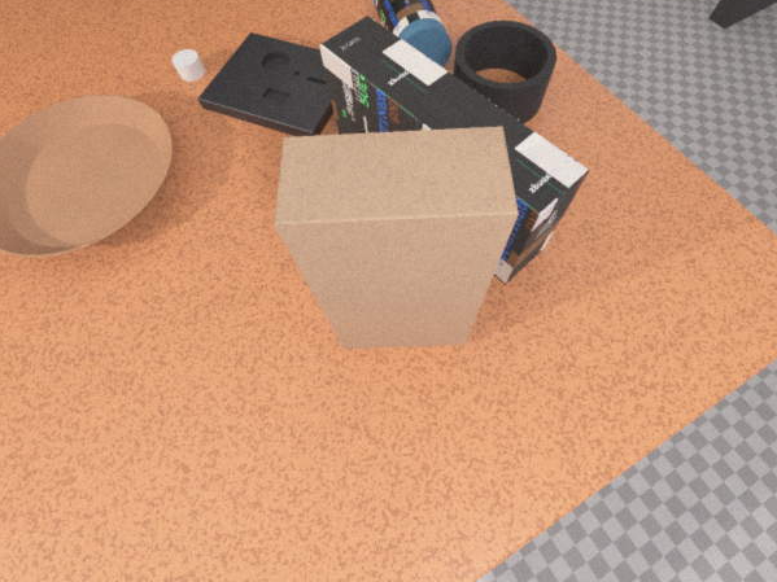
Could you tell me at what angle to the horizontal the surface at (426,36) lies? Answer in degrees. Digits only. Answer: 89
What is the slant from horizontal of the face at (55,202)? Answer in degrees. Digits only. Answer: 0
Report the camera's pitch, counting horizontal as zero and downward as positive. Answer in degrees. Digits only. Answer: 67
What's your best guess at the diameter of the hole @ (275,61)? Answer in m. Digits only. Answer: 0.03
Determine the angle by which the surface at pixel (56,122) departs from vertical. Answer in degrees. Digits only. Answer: 43
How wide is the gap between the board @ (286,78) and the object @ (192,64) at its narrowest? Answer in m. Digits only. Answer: 0.03
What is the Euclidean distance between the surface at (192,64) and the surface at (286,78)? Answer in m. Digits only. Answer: 0.10
